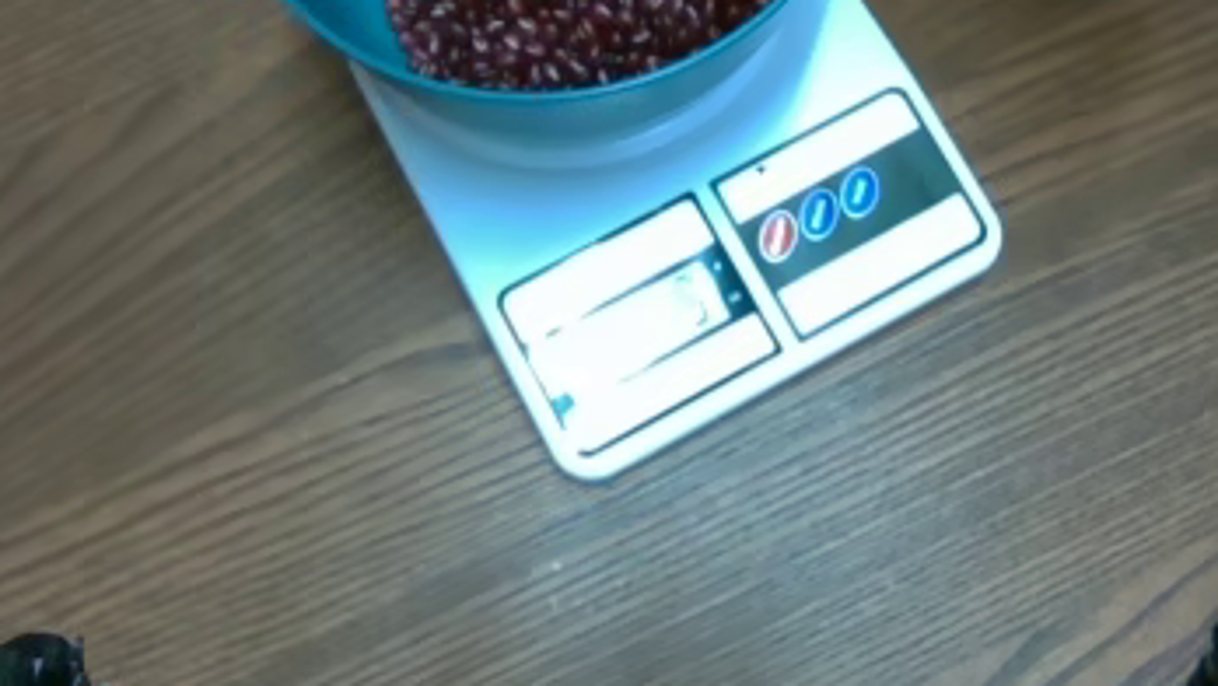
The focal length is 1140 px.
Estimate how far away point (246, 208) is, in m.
0.376
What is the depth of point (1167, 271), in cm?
35.8
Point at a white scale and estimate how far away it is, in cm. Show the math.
Position in the image: (687, 250)
Opposite edges: (462, 285), (897, 59)
Apparent size = sqrt((897 - 462)^2 + (285 - 59)^2) = 490 px
Physical size: about 15.2 cm
Distance = focal length * physical size / apparent size = 1140 * 15.2 / 490 = 35.4 cm
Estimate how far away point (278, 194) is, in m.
0.377
